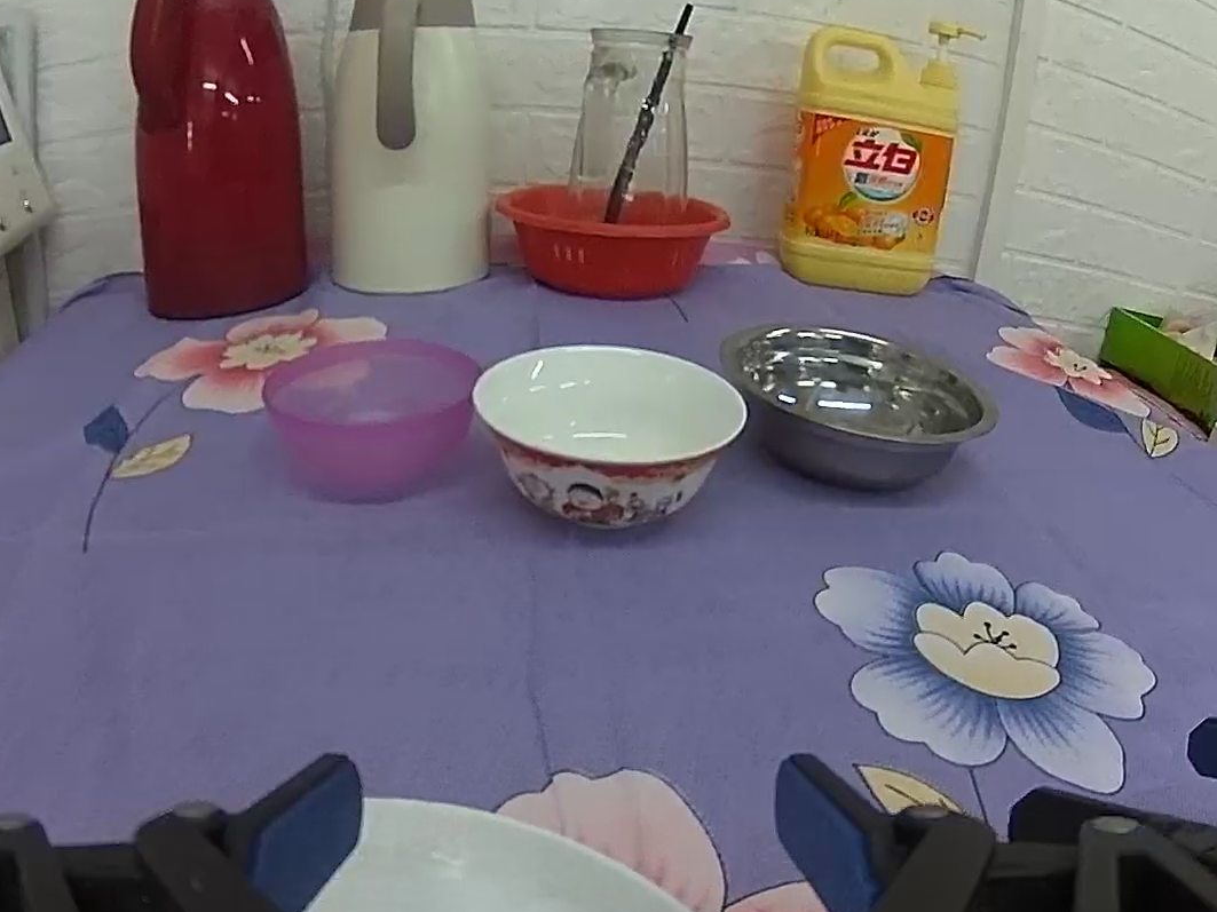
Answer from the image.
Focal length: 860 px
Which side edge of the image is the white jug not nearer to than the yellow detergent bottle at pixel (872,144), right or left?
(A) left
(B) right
(B) right
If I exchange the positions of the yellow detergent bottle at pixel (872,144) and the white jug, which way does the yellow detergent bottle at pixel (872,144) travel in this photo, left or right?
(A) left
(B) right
(A) left
